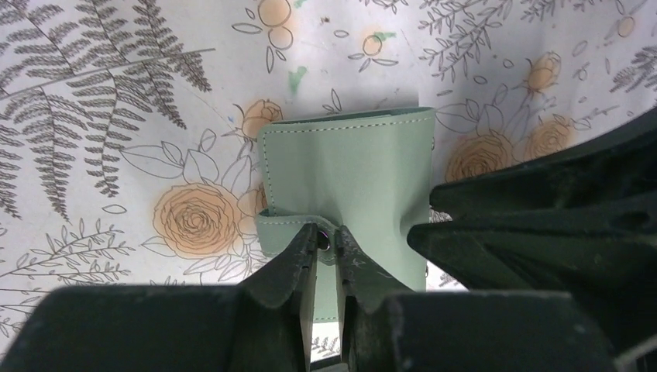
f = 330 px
Query: Which of the point at (463, 122) and the point at (294, 249) is the camera farther from?
A) the point at (463, 122)
B) the point at (294, 249)
Result: A) the point at (463, 122)
Query: How far away does the point at (349, 245) sit from the point where this was shot?
A) 11cm
B) 22cm
Result: A) 11cm
Query: How far is the point at (607, 231) from where the picture was taken?
A) 16cm
B) 6cm
C) 9cm
Result: C) 9cm
Query: What's the camera depth reading for the point at (579, 237)?
A) 22cm
B) 47cm
C) 10cm
Result: C) 10cm
Query: Where along the depth axis is the point at (244, 99), counting from the camera?
A) 14cm
B) 34cm
C) 52cm
D) 22cm
Result: A) 14cm
Query: Can you tell how far the point at (62, 205) is from the camera?
A) 7cm
B) 14cm
Result: B) 14cm
Query: Judging from the image, how far is the point at (579, 237) from the point at (244, 99)?
A) 6cm
B) 27cm
C) 13cm
Result: C) 13cm
